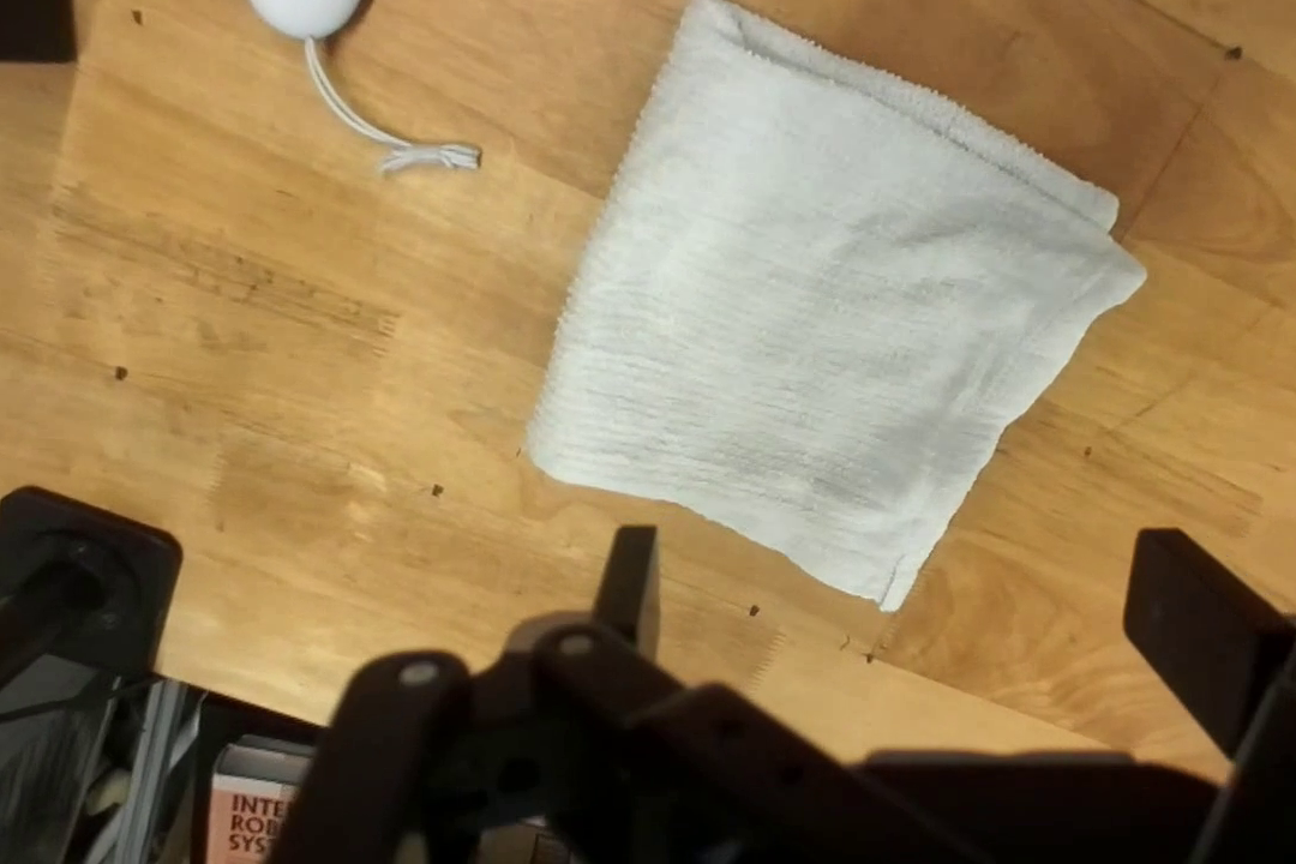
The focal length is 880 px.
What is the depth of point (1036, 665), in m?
0.454
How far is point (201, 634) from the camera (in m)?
0.433
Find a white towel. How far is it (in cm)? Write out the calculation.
Pixel: (823, 301)
Endpoints: (747, 536), (936, 94)
Apparent span = sqrt((936 - 747)**2 + (536 - 94)**2) = 481 px
True span ~ 20.3 cm
Depth = focal length * true span / apparent span = 880 * 20.3 / 481 = 37.1 cm
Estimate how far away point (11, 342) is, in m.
0.373
